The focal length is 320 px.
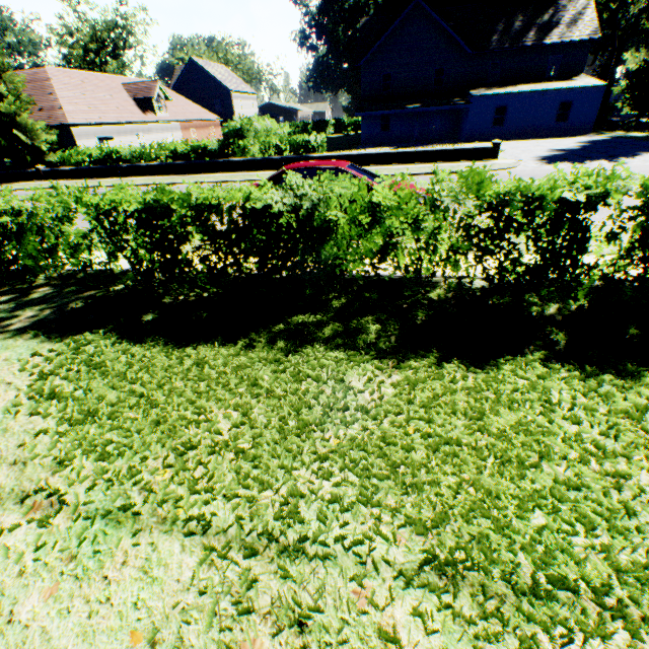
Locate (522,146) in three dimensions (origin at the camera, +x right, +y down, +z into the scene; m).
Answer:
(14.24, -12.79, 23.31)

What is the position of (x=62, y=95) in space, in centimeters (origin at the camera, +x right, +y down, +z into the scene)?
(-2142, -1869, 2652)

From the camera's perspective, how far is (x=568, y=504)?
244 centimetres

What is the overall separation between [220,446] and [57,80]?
129 ft

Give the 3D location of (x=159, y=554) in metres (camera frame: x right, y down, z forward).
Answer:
(-1.20, 1.67, 2.36)

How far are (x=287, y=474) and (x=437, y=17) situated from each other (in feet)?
133

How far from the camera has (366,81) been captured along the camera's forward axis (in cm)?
3291

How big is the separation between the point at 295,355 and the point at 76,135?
32.5 meters

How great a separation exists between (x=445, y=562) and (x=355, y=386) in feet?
5.83

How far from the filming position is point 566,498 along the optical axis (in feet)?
8.03

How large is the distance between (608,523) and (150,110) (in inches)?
1760

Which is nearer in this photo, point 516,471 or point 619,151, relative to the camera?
point 516,471

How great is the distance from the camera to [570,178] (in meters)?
4.59

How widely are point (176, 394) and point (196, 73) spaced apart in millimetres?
61178

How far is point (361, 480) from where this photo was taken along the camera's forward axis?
2688 millimetres

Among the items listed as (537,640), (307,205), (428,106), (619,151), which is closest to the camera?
(537,640)

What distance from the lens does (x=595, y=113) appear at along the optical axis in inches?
1069

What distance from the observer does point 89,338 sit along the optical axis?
4809 mm

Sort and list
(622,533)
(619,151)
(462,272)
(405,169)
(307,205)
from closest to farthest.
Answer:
(622,533), (307,205), (462,272), (405,169), (619,151)

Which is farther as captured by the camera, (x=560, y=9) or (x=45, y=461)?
(x=560, y=9)

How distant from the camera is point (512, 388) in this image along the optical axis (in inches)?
136

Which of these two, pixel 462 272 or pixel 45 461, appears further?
pixel 462 272

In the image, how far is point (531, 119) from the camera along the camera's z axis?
2816 centimetres
